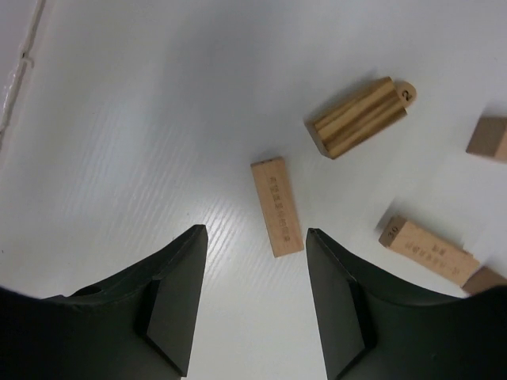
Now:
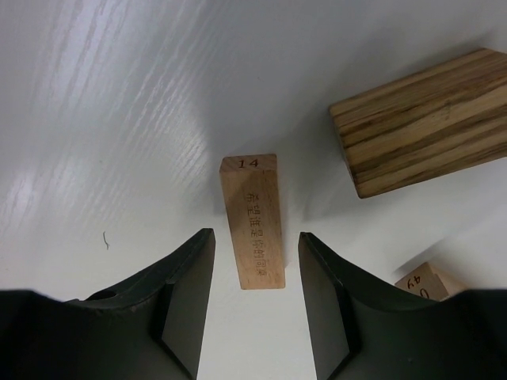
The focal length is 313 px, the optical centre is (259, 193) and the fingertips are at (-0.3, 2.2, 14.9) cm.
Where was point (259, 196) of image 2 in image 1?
[276, 178]
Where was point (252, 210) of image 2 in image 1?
[273, 189]
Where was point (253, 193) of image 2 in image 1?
[273, 177]
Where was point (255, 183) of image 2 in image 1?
[273, 170]
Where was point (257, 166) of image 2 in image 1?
[272, 161]
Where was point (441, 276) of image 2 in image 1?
[410, 223]
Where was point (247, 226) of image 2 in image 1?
[272, 201]
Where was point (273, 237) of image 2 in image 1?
[290, 207]
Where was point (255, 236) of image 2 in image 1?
[278, 209]
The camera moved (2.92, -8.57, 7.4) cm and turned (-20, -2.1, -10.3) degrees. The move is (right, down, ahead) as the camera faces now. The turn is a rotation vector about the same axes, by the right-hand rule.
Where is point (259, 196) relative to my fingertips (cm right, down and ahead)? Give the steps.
In image 1: (276, 178)
Lens distortion: small
Corrected for the turn = (276, 178) rotated by (20, 2.1, 10.3) degrees = (302, 67)
Shift in y = 67 - 196 = -129 px
Pixels from centre = 67 - 193 = -126 px
Depth = (focal length · move down - pixels from centre · move ahead) / shift = (313 · (-8.57) - (-126) · 7.4) / (-129) = (-2682.41 - (-932.4)) / (-129) = -1750.01 / (-129) = 13.6 cm
Right of the camera = (x - centre x) · depth / focal length = (259 - 259) · 13.6 / 313 = 0.0 cm
Down from the camera = (y - centre y) · depth / focal length = (196 - 193) · 13.6 / 313 = 0.1 cm
From the fingertips = (right, down, depth) - fingertips = (0.0, 0.1, 13.6) - (-0.3, 2.2, 14.9) = (0.3, -2.1, -1.3) cm
If I closed now, would that point be between the fingertips? no
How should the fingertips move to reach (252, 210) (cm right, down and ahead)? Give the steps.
In image 1: (273, 189)
Lens distortion: small
Corrected for the turn = (273, 189) rotated by (20, 2.1, 10.3) degrees = (297, 79)
Shift in y = 79 - 210 = -131 px
Pixels from centre = 79 - 193 = -114 px
Depth = (focal length · move down - pixels from centre · move ahead) / shift = (313 · (-8.57) - (-114) · 7.4) / (-131) = (-2682.41 - (-843.6)) / (-131) = -1838.81 / (-131) = 14.0 cm
Right of the camera = (x - centre x) · depth / focal length = (252 - 259) · 14.0 / 313 = -0.3 cm
Down from the camera = (y - centre y) · depth / focal length = (210 - 193) · 14.0 / 313 = 0.8 cm
From the fingertips = (right, down, depth) - fingertips = (-0.3, 0.8, 14.0) - (-0.3, 2.2, 14.9) = (0.0, -1.4, -0.9) cm
If I closed now, would that point be between the fingertips? maybe
